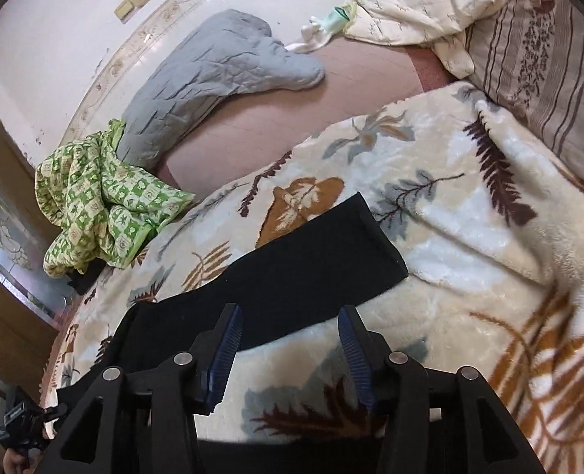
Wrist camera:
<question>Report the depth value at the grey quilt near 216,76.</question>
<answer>0.416 m</answer>
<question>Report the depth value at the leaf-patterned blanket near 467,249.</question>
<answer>0.167 m</answer>
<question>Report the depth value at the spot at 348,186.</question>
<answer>0.315 m</answer>
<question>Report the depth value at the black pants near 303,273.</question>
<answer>0.245 m</answer>
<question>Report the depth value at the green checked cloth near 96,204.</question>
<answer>0.510 m</answer>
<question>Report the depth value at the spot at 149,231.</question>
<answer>0.544 m</answer>
